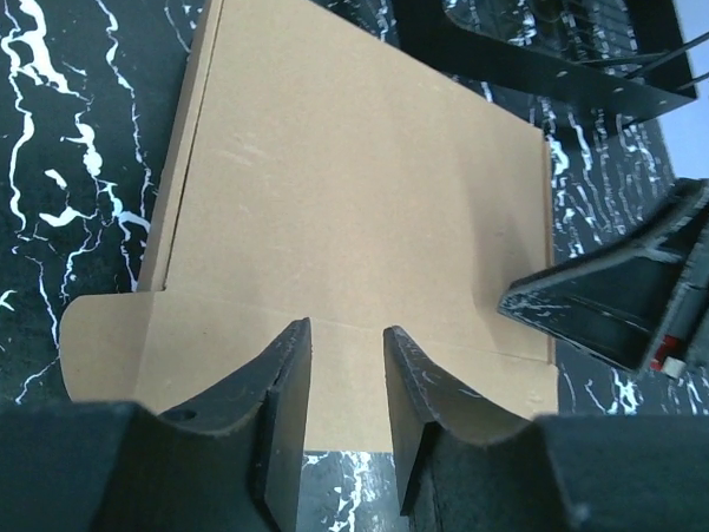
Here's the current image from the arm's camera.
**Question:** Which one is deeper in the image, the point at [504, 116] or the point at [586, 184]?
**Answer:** Depth comparison of the point at [586, 184] and the point at [504, 116]: the farther is the point at [586, 184].

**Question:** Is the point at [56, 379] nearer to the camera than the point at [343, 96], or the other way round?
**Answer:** Between the point at [343, 96] and the point at [56, 379], the one more in the foreground is the point at [56, 379].

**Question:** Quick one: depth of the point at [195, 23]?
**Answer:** The point at [195, 23] has a depth from the camera of 11.4 inches.

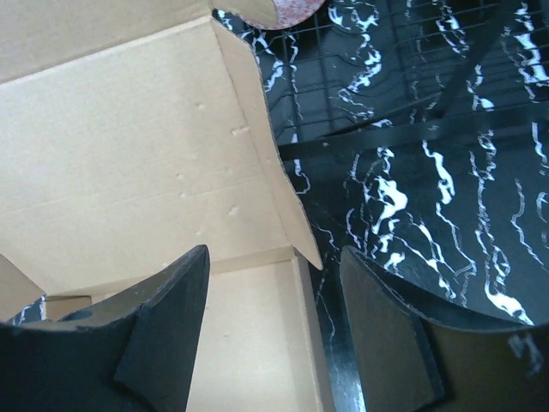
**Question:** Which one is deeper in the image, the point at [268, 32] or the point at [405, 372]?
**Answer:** Depth comparison of the point at [405, 372] and the point at [268, 32]: the farther is the point at [268, 32].

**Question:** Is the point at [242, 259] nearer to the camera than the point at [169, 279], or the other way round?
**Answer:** Between the point at [169, 279] and the point at [242, 259], the one more in the foreground is the point at [169, 279].

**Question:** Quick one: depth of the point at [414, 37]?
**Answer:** The point at [414, 37] has a depth from the camera of 14.2 inches.

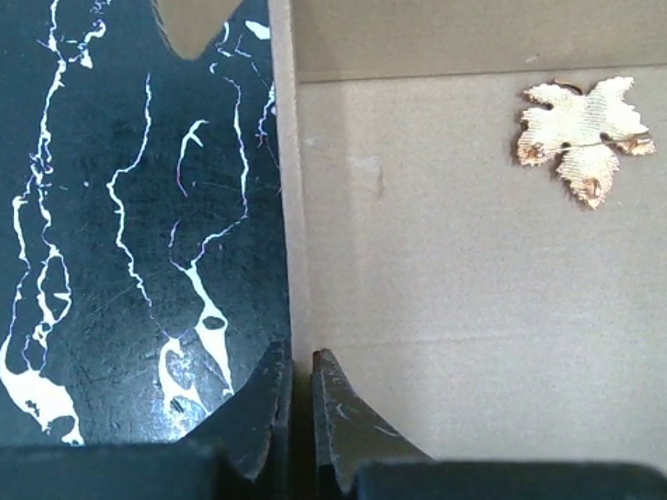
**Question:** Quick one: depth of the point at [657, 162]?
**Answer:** The point at [657, 162] has a depth from the camera of 7.6 inches.

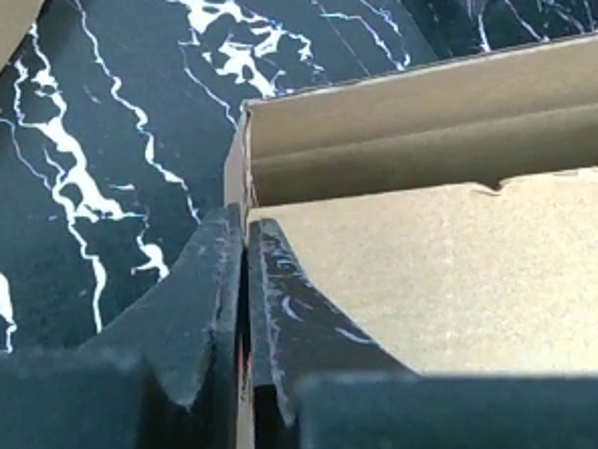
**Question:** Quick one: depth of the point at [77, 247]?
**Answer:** The point at [77, 247] has a depth from the camera of 14.0 inches.

